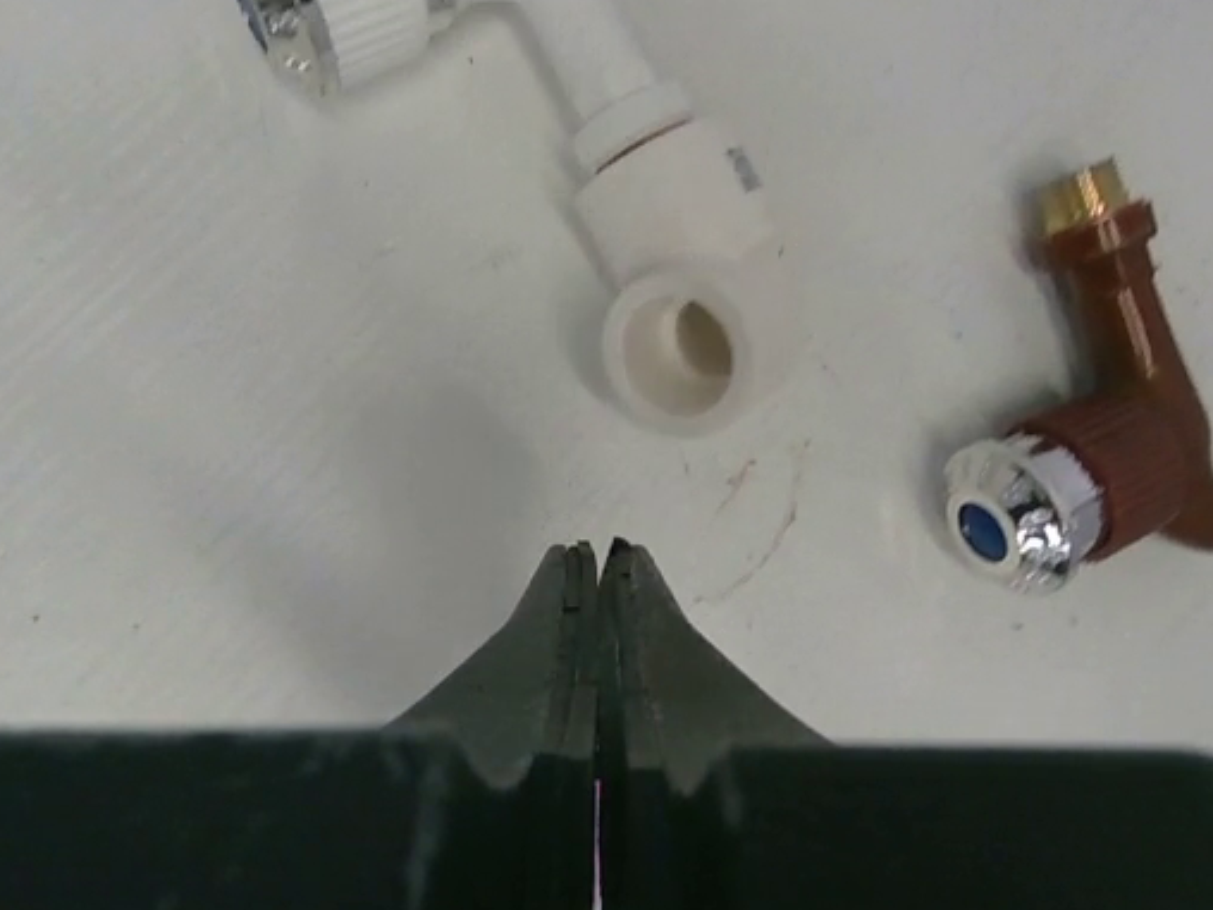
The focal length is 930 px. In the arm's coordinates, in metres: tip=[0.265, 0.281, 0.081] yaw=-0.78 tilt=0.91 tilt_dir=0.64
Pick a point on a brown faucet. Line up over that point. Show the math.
Brown faucet: at (1140, 478)
Where the gripper would land: (548, 533)
Error right in the image: about 0.132 m
Error up in the image: about 0.012 m
Image right, in the arm's axes = (cos(yaw), sin(yaw)) = (cos(-0.78), sin(-0.78)) = (0.711, -0.703)
Image up, in the arm's axes = (-sin(yaw), cos(yaw)) = (0.703, 0.711)
Move = error right * image right + error up * image up = 0.132 * (0.711, -0.703) + 0.012 * (0.703, 0.711) = (0.102, -0.084) m
Goal = tip + move = (0.265, 0.281) + (0.102, -0.084) = (0.367, 0.197) m
Length of the move = sqrt(0.102^2 + (-0.084)^2) = 0.132 m
Already lined up (within 0.02 m)? 0.132 >= 0.02, so no
